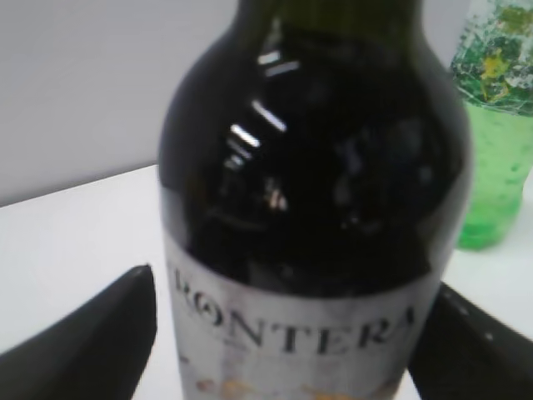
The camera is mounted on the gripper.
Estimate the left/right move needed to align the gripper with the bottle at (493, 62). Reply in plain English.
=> That's 107 mm right.
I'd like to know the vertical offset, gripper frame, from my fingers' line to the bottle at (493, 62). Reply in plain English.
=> 59 mm up.
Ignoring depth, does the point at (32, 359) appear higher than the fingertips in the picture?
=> No.
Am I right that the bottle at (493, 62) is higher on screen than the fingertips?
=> Yes.
